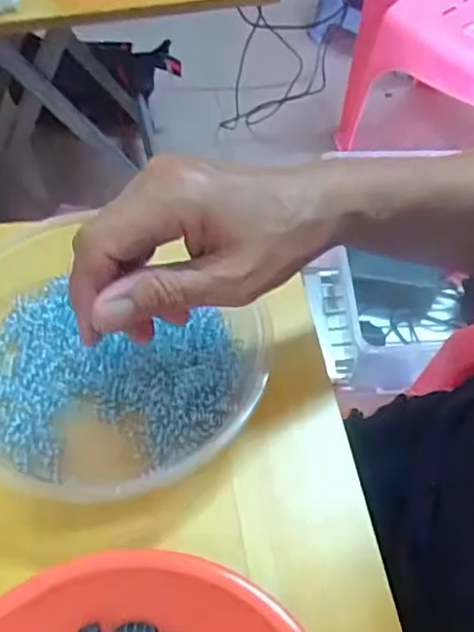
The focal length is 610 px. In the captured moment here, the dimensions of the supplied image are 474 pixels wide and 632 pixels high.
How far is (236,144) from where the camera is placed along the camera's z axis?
1.31m

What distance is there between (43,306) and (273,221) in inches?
7.58

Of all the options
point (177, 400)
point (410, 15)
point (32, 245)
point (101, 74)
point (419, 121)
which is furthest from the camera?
point (419, 121)

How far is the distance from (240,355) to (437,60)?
2.590ft

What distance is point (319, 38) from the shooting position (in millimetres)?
1422

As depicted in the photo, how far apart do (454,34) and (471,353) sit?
0.77 m

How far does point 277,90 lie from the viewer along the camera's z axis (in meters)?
1.43

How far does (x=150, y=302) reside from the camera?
261 millimetres

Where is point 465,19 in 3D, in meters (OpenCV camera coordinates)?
(0.397, -0.513, 1.050)

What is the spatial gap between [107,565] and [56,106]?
819 mm

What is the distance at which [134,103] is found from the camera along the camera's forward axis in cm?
127.7

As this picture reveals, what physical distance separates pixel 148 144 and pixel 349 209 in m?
1.10

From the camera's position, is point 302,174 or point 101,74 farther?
point 101,74

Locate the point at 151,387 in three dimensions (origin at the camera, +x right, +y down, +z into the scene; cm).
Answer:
(-5.0, 4.2, 36.5)

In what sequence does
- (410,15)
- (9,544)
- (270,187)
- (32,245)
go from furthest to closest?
(410,15) > (32,245) > (9,544) > (270,187)

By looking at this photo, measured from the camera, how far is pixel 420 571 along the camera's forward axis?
0.38 meters

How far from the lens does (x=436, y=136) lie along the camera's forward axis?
1.60 metres

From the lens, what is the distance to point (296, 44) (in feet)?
4.67

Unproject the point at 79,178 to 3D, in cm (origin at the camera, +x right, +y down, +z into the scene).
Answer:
(-35.1, -30.7, 138.8)

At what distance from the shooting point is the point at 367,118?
1.43 metres

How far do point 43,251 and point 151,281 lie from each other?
0.577ft

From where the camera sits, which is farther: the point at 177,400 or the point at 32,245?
the point at 32,245

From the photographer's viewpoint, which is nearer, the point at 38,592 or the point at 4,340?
the point at 38,592
